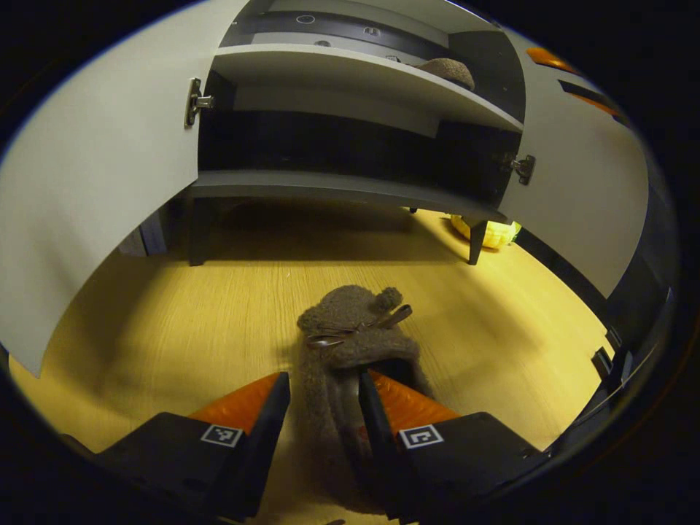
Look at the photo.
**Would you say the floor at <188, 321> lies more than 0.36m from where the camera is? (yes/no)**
no

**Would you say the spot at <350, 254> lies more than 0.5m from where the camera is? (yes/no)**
no

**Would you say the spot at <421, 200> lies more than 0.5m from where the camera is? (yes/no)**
no

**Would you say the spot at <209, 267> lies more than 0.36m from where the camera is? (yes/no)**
no

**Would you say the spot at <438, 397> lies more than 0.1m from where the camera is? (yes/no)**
yes

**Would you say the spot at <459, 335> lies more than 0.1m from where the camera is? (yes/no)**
yes

